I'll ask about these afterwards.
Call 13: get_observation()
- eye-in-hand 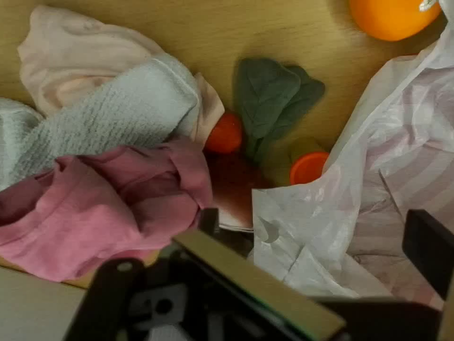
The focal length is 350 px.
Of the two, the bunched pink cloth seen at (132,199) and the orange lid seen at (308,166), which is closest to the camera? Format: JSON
{"estimate": "bunched pink cloth"}
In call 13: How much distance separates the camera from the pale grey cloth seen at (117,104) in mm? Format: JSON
{"estimate_mm": 285}
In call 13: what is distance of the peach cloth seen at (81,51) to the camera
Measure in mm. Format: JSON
{"estimate_mm": 308}
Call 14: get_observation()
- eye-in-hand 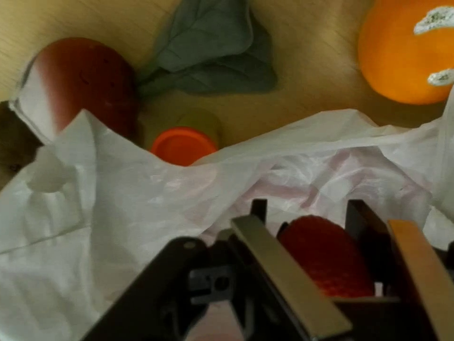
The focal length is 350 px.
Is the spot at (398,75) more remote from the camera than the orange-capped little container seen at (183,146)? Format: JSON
{"estimate": false}
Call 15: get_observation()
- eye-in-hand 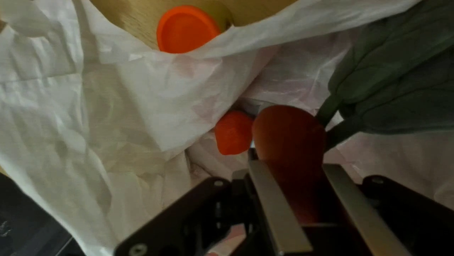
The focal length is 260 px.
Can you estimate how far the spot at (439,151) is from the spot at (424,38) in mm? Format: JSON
{"estimate_mm": 142}
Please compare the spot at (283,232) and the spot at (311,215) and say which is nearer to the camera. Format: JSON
{"estimate": "spot at (283,232)"}
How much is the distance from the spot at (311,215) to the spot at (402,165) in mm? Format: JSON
{"estimate_mm": 175}
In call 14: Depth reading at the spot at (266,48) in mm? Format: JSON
{"estimate_mm": 248}
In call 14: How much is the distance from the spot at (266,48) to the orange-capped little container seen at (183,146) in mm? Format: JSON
{"estimate_mm": 91}
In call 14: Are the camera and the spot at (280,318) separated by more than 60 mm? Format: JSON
{"estimate": true}
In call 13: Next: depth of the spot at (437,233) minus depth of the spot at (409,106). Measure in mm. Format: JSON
{"estimate_mm": -217}
